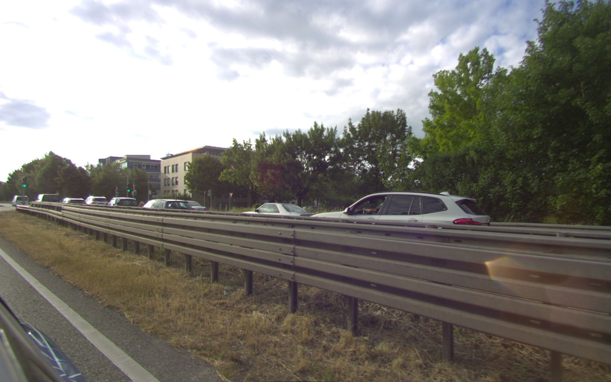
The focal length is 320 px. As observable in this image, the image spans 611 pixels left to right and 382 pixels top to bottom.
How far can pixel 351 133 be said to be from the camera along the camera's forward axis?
34214mm

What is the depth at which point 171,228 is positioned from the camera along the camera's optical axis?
646 cm

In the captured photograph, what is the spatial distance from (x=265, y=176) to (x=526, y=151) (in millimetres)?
26875

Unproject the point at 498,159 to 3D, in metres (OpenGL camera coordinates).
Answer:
(10.67, 1.62, -17.14)

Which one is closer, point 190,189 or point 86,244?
point 86,244

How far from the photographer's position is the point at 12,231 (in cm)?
1346

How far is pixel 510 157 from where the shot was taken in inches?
641

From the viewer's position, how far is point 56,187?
6791cm

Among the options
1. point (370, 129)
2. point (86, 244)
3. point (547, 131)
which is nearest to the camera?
point (86, 244)

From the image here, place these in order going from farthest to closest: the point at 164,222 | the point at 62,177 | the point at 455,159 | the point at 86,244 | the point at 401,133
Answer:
the point at 62,177 → the point at 401,133 → the point at 455,159 → the point at 86,244 → the point at 164,222

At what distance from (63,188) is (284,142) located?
60.2 metres

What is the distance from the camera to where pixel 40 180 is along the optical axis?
79001mm

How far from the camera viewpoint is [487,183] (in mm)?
17078

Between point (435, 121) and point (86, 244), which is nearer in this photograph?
point (86, 244)

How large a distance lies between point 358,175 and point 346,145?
19.7ft

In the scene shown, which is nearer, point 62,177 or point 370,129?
point 370,129

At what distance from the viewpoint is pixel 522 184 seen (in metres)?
15.6

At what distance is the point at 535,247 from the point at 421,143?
21.6 meters

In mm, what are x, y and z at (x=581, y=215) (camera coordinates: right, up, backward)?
(12815, -1153, -14494)

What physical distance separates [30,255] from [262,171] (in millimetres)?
26792

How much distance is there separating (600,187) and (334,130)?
90.9 ft

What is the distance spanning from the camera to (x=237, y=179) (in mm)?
47782

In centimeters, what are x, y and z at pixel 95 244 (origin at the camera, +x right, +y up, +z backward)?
(-642, -166, -993)
